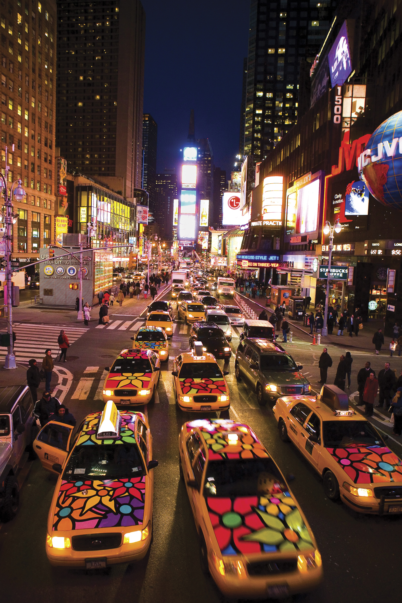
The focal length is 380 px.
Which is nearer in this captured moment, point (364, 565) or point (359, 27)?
point (364, 565)

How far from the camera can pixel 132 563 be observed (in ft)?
18.3

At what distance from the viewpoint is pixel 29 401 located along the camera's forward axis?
9141mm

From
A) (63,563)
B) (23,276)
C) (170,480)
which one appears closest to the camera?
(63,563)

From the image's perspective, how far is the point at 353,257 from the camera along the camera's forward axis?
31094 mm

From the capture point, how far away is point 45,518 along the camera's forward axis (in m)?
6.59

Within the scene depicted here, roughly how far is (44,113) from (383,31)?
62.5 m

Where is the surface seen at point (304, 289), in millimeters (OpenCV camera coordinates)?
(11552, -1376, 42812)

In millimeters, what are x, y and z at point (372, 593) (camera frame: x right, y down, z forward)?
(2303, 3924, 5117)

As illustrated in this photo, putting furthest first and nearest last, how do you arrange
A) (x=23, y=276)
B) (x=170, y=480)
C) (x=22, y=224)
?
1. (x=22, y=224)
2. (x=23, y=276)
3. (x=170, y=480)

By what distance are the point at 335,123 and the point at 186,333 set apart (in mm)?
27698

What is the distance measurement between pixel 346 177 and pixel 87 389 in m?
29.3

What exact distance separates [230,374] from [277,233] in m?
45.7

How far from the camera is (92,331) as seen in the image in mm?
24562

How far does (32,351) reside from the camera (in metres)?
19.3

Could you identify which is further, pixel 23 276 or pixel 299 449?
pixel 23 276

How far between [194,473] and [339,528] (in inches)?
105

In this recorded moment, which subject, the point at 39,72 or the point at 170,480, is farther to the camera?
the point at 39,72

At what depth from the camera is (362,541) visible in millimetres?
6207

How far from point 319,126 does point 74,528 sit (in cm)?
4624

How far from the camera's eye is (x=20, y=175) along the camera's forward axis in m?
65.1

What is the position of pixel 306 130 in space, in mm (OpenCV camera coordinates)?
(13168, -21354, 47500)

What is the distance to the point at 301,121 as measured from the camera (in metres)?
50.1
